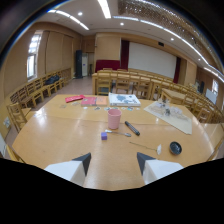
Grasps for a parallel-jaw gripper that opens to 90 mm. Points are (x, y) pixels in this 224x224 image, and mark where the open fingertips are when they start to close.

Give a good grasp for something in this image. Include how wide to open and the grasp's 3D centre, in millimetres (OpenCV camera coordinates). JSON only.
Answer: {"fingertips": [[106, 117], [121, 120]], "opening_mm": 85, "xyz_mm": [10, 35, 479]}

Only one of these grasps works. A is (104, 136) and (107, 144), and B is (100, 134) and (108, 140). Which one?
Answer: B

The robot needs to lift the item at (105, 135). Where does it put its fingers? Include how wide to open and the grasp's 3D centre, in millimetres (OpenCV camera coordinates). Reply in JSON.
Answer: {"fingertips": [[99, 137], [108, 136]], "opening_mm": 48, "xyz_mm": [-42, 128, 445]}

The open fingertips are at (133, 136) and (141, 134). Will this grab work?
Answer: No

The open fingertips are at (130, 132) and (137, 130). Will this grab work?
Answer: Yes

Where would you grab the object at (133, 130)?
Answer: [[128, 131], [135, 127]]

